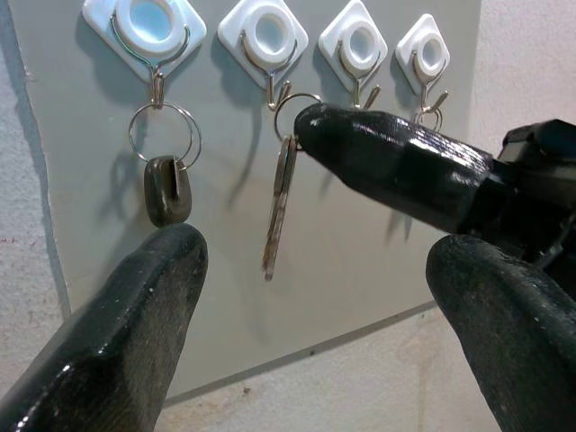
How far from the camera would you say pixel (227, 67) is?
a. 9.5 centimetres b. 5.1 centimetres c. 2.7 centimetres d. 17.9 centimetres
d.
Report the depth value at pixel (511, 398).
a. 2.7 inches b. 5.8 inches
a.
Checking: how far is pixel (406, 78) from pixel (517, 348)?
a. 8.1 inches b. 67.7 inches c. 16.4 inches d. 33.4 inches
a.
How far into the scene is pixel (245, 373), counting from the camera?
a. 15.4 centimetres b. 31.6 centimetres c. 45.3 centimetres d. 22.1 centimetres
d.
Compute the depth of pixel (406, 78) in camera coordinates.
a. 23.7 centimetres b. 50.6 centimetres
a.
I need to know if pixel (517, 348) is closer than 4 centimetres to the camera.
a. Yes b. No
b.
